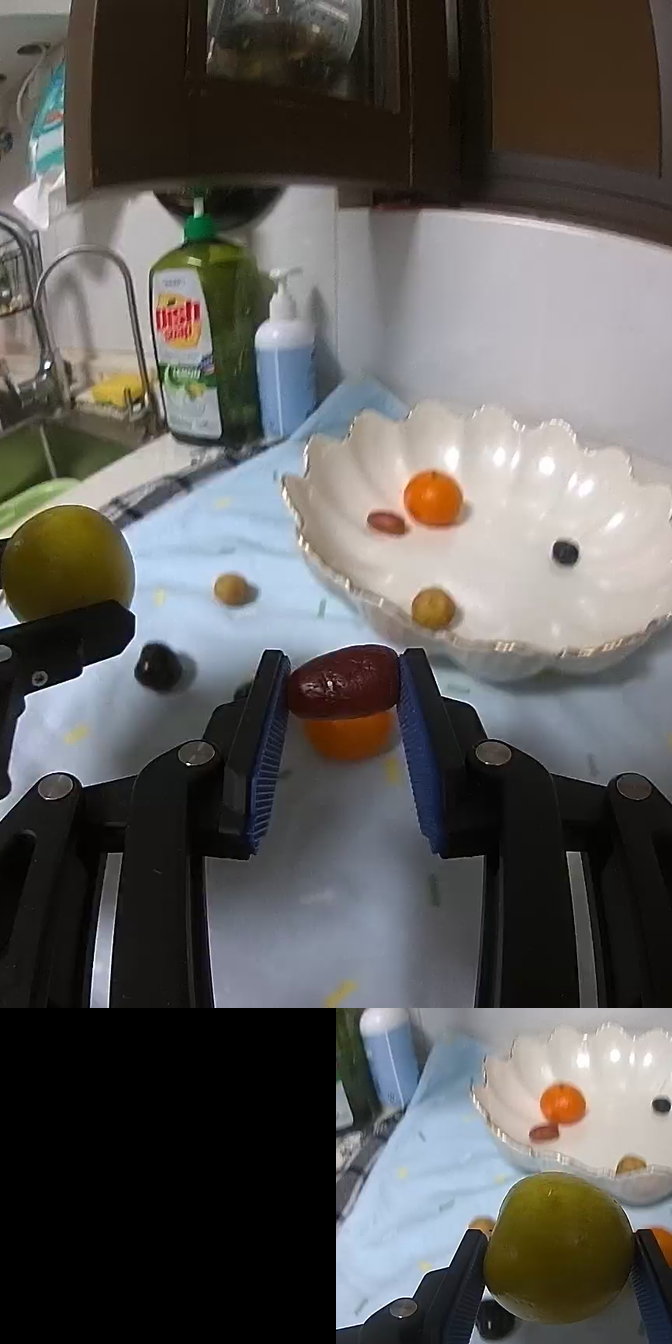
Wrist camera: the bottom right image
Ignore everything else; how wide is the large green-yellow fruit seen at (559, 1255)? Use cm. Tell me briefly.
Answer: For the large green-yellow fruit seen at (559, 1255), the width is 4.1 cm.
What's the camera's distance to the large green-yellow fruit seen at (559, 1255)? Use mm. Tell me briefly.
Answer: In camera coordinates, the large green-yellow fruit seen at (559, 1255) has a depth of 93 mm.
